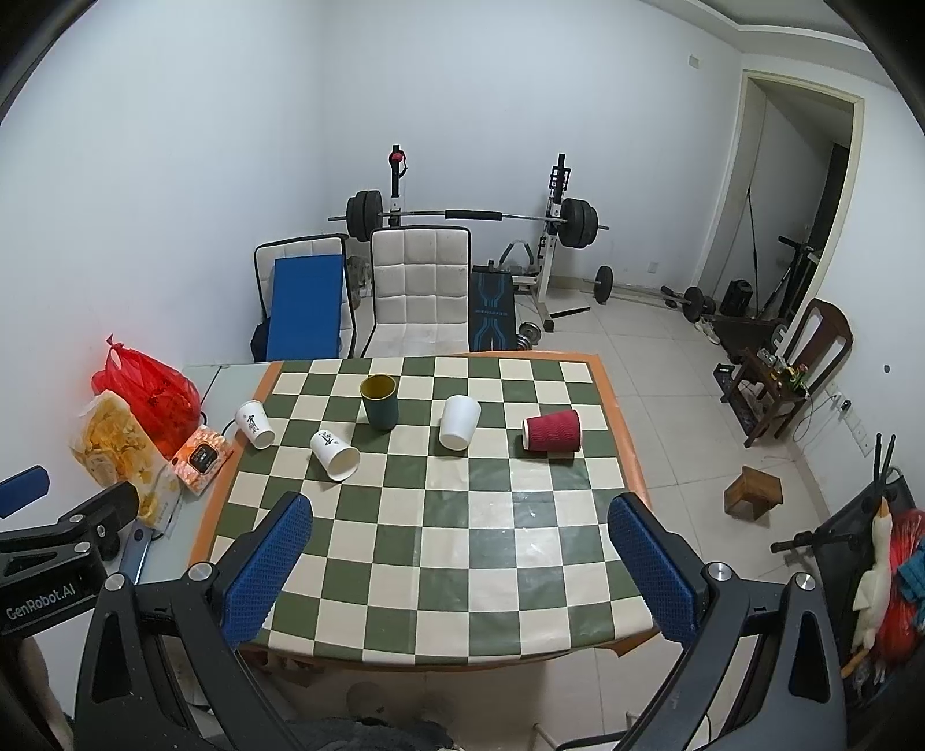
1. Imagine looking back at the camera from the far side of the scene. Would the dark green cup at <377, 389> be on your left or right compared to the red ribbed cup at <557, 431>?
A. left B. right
B.
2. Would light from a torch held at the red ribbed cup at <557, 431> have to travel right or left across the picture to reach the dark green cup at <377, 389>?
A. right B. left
B.
